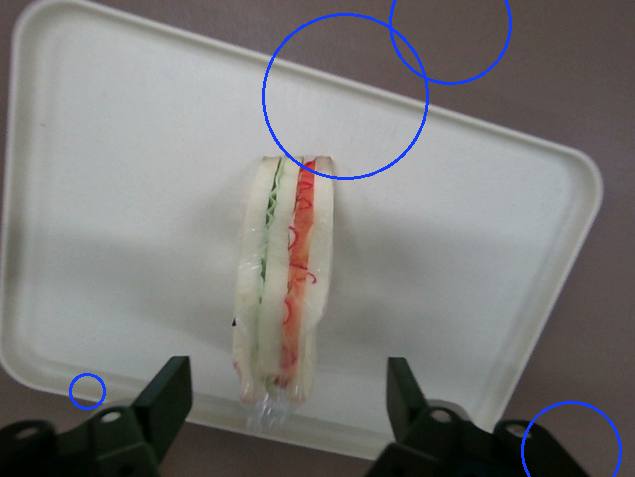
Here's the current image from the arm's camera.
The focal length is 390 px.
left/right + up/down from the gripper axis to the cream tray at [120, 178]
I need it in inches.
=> left: 4.7 in, up: 3.1 in
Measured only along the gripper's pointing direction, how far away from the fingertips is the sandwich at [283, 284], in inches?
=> 1.3 in
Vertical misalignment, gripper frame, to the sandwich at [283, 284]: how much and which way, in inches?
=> up: 1.0 in
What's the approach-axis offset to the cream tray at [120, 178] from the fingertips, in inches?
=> 4.1 in
